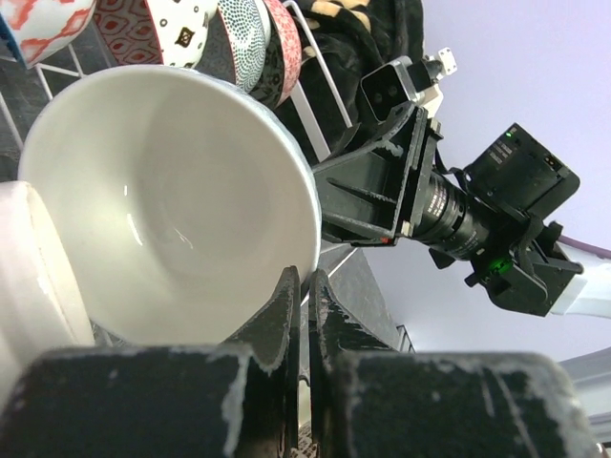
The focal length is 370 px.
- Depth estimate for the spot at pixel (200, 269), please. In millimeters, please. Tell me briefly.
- Its depth is about 180 mm.
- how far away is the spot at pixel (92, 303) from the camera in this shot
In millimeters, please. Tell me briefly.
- It's roughly 157 mm from the lens.
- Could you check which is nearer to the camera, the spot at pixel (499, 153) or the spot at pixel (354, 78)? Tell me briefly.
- The spot at pixel (499, 153) is in front.
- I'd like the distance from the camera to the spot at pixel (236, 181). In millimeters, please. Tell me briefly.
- It's 162 mm away.
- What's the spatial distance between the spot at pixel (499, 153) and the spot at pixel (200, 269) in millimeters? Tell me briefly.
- Estimated: 245 mm.
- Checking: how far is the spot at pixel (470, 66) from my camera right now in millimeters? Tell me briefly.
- The camera is 684 mm from the spot at pixel (470, 66).
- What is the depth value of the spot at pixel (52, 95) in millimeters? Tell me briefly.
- It's 244 mm away.
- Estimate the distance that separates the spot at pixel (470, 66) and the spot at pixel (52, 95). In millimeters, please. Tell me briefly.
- approx 674 mm
